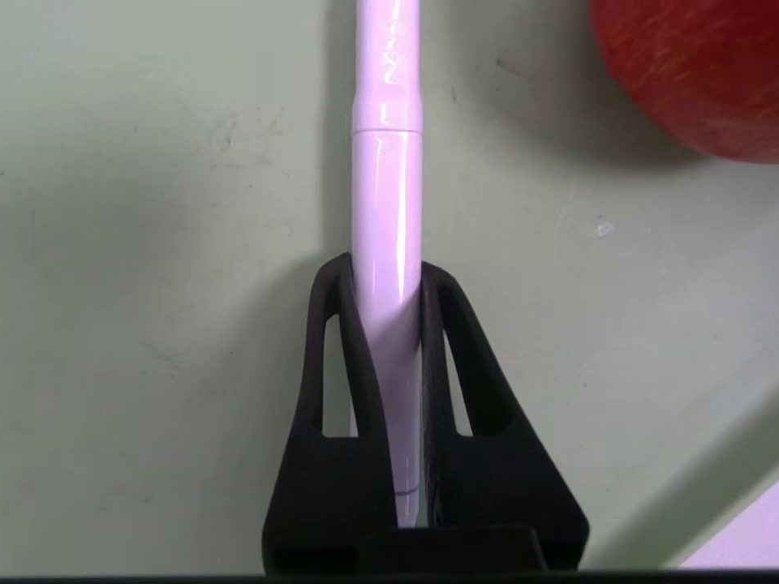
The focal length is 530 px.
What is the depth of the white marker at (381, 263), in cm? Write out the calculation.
Real size ≈ 1.8 cm
Opposite edges: (353, 263), (420, 263)
Size in the image = 420 - 353 = 67 px
Distance from the camera = focal length · real size / size in the image = 530 · 1.8 / 67 = 14.2 cm
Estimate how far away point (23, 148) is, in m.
0.13
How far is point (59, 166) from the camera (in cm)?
13.0
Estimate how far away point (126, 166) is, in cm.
12.9
